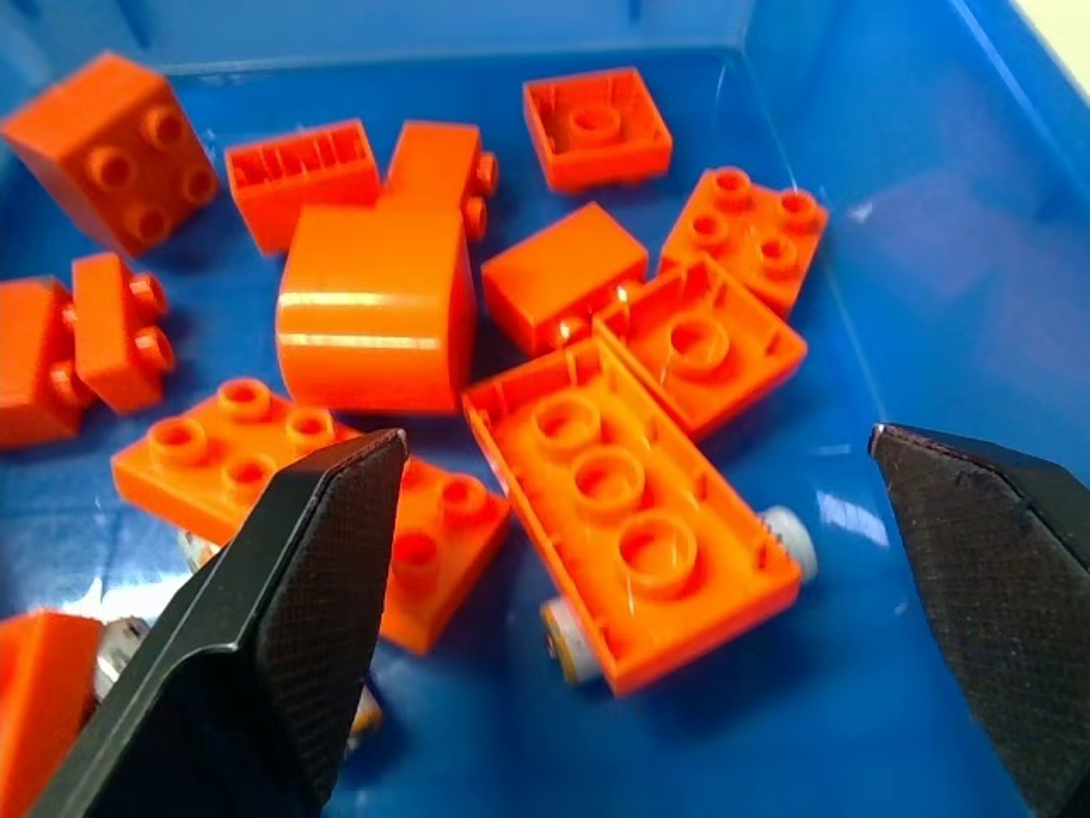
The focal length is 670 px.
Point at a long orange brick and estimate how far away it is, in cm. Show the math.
Pixel: (631, 510)
Edges: (557, 354), (714, 645)
Span in pixels = sqrt((714 - 557)**2 + (645 - 354)**2) = 331 px
Physical span ~ 5.9 cm
Depth = focal length * physical span / span in pixels = 670 * 5.9 / 331 = 11.9 cm
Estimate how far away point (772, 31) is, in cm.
18.7
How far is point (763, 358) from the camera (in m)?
0.136
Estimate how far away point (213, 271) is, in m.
0.162
